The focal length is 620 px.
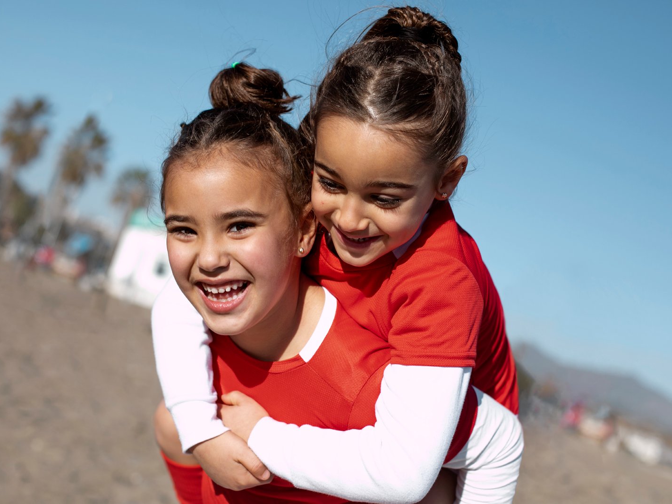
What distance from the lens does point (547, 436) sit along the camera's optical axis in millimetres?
18428

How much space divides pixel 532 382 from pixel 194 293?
3646 millimetres

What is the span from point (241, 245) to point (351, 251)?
35cm

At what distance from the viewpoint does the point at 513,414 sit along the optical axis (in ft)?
7.55

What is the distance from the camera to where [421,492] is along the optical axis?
1.71 m

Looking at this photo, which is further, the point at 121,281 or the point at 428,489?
the point at 121,281

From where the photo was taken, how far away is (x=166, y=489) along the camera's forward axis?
7860 mm

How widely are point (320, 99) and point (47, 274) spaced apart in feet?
91.1

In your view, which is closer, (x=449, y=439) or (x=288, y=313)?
(x=449, y=439)

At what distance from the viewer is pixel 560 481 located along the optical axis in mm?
13406

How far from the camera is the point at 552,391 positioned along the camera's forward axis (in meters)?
14.0

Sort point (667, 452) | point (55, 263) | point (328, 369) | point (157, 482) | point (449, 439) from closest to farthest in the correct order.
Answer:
1. point (449, 439)
2. point (328, 369)
3. point (157, 482)
4. point (667, 452)
5. point (55, 263)

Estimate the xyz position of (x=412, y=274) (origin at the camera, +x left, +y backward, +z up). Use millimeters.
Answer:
(-228, -1841, -67)

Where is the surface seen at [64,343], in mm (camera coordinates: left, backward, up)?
(5652, -12755, -1897)

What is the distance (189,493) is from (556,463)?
14.9 metres

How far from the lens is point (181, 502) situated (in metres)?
2.74

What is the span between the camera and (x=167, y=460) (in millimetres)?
2656

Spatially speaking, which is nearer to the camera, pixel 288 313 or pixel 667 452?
pixel 288 313

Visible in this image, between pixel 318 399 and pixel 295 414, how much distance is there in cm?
11

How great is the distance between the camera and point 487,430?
6.69 feet

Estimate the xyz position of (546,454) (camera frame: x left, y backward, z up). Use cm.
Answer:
(-555, -1646, -536)

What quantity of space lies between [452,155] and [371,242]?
38 centimetres

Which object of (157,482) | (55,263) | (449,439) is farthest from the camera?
(55,263)
